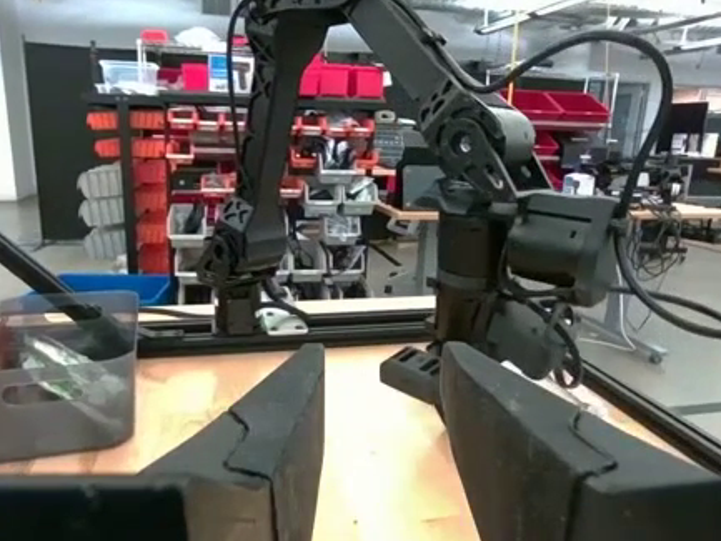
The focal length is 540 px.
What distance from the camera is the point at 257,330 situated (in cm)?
64.0

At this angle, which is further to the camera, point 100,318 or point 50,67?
point 50,67

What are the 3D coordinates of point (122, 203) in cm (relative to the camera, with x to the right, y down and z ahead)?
(-108.2, -30.3, 237.8)

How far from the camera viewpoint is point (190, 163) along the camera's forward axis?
2.21 m

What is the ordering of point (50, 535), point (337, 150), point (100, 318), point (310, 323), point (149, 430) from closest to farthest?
point (50, 535)
point (149, 430)
point (100, 318)
point (310, 323)
point (337, 150)

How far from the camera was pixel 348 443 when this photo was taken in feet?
1.50

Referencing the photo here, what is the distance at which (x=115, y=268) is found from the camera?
259.1 cm

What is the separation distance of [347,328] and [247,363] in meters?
0.14

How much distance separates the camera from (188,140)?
7.204ft

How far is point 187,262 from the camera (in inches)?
87.54

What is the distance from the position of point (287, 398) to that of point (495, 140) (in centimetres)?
34.6

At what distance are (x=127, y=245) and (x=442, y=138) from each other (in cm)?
228.2

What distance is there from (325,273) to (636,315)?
1.86 meters

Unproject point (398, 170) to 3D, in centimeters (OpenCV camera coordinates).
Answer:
(15.2, -40.9, 222.0)

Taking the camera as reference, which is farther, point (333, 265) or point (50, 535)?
point (333, 265)

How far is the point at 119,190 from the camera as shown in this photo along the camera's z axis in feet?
7.74

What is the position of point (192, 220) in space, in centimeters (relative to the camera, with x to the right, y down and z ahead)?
(-69.6, -20.6, 218.4)

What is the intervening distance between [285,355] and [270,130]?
25.3 cm

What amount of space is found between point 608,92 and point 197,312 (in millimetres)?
5219

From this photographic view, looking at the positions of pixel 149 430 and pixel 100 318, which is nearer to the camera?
pixel 149 430

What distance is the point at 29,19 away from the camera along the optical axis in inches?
168.94

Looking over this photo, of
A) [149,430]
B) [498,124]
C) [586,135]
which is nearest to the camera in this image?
[498,124]

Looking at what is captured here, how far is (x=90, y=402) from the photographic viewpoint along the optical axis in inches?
16.30
